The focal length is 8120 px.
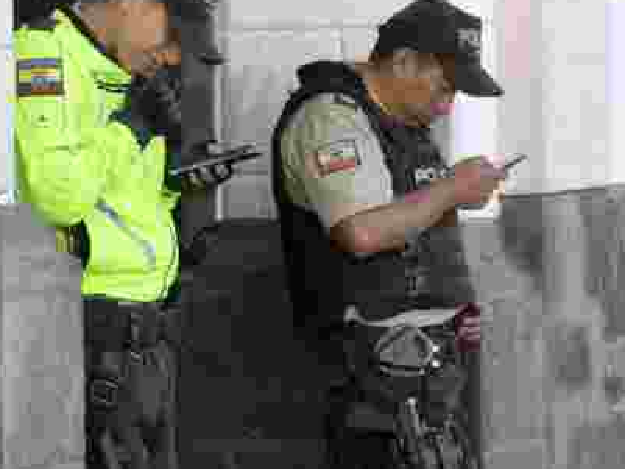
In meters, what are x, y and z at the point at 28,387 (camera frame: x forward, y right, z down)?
(16.15, -0.56, 0.30)

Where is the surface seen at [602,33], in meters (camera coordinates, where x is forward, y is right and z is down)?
(20.08, 0.72, -0.50)

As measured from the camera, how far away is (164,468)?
56.4ft

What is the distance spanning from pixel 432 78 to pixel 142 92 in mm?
1434

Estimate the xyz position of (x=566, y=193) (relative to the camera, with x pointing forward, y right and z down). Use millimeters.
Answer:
(19794, 619, -99)

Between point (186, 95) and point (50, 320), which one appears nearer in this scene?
point (50, 320)

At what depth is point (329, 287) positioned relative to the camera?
1849 centimetres

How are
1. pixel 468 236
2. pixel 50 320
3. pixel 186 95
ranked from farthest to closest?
pixel 186 95 → pixel 468 236 → pixel 50 320

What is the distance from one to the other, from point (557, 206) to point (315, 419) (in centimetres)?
104

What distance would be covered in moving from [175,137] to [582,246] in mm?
2951

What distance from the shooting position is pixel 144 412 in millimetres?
16939

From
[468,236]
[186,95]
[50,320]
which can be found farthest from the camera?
[186,95]

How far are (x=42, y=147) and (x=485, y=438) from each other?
9.97ft

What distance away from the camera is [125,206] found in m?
16.9

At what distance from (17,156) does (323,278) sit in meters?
2.13

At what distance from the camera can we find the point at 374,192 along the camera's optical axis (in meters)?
18.1

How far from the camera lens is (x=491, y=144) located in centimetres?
1953

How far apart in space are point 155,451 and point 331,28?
2.11 m

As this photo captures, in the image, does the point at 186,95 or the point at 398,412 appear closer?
the point at 398,412

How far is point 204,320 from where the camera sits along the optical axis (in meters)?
19.1

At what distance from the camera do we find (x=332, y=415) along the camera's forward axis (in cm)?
1868

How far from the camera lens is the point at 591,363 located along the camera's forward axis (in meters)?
20.1
